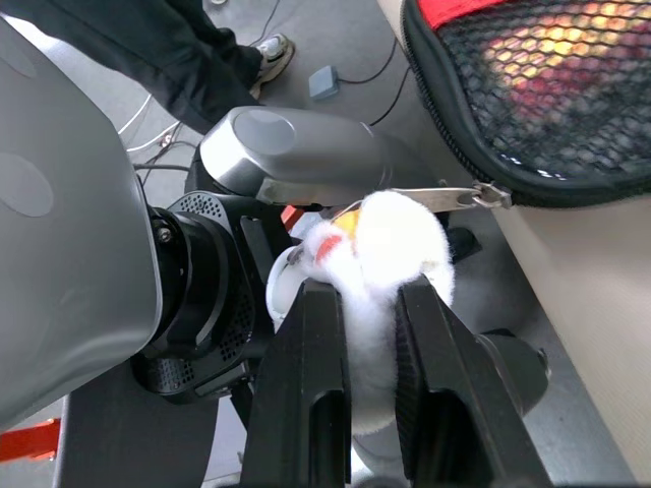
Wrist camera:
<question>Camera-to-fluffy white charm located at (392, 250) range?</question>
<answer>84 millimetres</answer>
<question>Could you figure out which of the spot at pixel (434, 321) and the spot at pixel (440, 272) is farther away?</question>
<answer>the spot at pixel (440, 272)</answer>
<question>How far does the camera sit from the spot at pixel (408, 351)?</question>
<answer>71 millimetres</answer>
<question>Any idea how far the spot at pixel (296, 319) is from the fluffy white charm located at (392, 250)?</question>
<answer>25 millimetres</answer>
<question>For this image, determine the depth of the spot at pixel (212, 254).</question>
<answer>184 millimetres</answer>
